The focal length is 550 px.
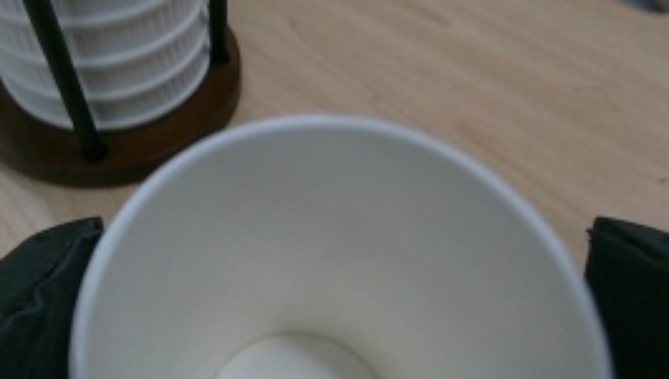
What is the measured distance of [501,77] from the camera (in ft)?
0.816

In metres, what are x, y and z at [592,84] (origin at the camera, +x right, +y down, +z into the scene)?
(0.114, -0.046, 0.254)

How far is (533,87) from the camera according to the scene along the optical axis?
24.8cm

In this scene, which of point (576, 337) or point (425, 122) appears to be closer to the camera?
point (576, 337)

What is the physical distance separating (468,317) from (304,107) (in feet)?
0.471

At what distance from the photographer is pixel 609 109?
0.246m

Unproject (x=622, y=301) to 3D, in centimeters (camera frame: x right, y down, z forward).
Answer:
(4.1, 1.6, 8.1)

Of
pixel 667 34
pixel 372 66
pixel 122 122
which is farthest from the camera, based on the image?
pixel 667 34

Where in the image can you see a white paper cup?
(334, 322)

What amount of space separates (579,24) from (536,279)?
0.230m

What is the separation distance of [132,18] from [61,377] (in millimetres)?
118

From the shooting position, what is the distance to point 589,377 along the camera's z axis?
0.078 meters

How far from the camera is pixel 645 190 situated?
0.223 metres

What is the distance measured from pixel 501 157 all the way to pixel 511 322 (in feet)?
0.464

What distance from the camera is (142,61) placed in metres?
0.172

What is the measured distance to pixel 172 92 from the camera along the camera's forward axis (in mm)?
191

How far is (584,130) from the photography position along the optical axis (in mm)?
238

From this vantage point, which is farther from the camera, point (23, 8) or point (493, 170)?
point (493, 170)
